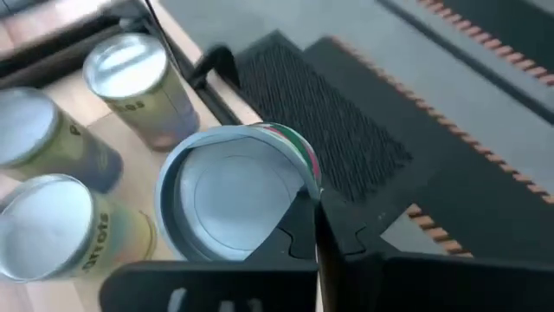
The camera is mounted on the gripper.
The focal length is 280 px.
width (the can at column 130, row 74) = 0.061 m
the can at column 130, row 74 z-depth = 0.228 m
